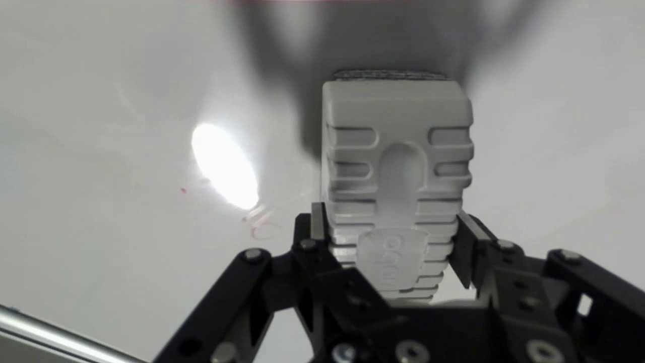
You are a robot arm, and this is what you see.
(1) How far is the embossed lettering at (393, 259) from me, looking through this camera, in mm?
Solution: around 152 millimetres
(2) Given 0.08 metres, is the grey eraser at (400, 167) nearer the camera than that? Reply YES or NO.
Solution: NO
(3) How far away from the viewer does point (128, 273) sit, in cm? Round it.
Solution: around 23 centimetres
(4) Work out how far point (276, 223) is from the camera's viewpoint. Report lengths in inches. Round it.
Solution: around 8 inches
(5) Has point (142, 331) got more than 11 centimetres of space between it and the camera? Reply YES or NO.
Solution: YES
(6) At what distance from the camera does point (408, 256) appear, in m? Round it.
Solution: around 0.15 metres
